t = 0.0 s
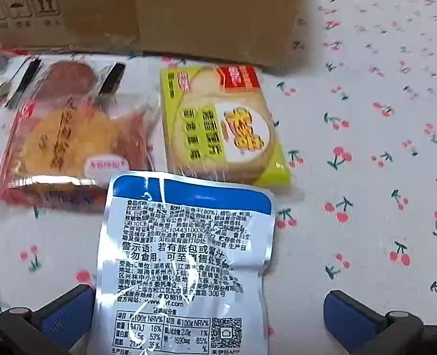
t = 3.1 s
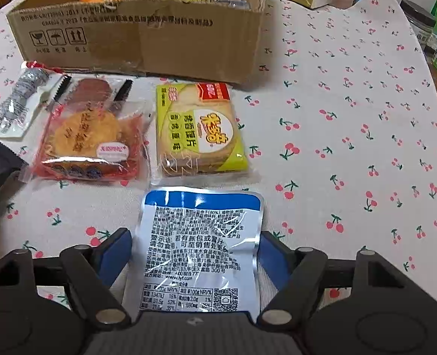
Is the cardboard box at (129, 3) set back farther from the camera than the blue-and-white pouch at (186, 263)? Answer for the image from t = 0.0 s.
Yes.

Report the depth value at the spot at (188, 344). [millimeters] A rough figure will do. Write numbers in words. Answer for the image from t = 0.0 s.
One hundred nineteen millimetres.

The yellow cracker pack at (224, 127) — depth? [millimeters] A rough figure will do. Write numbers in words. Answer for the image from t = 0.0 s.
One hundred seventy-eight millimetres.

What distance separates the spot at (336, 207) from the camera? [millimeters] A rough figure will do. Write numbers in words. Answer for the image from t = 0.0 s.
One hundred eighty millimetres.

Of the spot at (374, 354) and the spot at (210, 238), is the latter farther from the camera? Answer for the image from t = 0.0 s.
Yes.

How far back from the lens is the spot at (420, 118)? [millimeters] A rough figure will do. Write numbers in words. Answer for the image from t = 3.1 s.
Two hundred fifty-nine millimetres.

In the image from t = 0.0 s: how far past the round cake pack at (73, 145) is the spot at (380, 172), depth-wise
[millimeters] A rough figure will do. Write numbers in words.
Thirty-three millimetres.

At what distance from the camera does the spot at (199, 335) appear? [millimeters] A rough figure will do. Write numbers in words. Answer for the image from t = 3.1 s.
Fifty-two millimetres.

